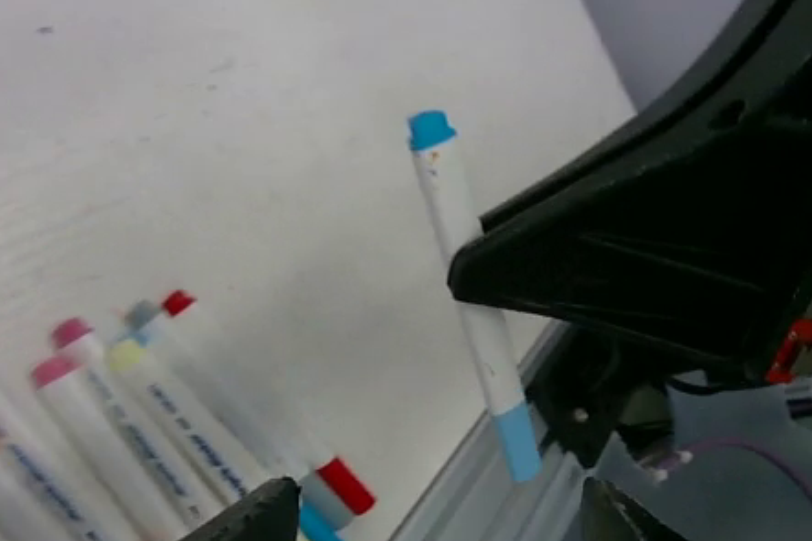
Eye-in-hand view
What's the left-right separation from the fingertips to the red cap near (180, 299)?
Answer:
Left 10.9 centimeters.
What left-right shift would put the TCP in line with the light blue cap near (515, 428)?
Answer:
Right 1.7 centimeters.
Do you know how far the fingertips are from the pink cap near (59, 364)?
Answer:
Approx. 16.5 centimeters.
How far in front of the tool tip does the red cap near (180, 299) sit along the gripper's pointing direction, ignoring sideways offset?
Answer:
Approx. 12.2 centimeters.
